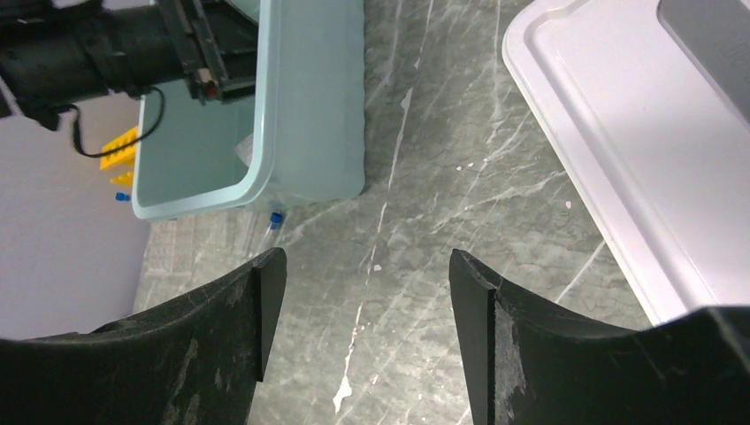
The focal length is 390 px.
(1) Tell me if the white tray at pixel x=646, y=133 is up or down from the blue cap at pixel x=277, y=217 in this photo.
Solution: Up
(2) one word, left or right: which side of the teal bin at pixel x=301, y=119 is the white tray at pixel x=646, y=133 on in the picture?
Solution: Right
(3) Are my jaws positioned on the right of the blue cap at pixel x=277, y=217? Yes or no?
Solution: Yes
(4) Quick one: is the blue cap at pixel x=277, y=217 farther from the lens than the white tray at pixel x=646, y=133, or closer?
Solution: Farther
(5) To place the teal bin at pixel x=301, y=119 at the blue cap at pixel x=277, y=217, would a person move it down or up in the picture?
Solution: Down
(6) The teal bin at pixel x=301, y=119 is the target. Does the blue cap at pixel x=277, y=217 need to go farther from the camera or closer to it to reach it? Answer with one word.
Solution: Closer
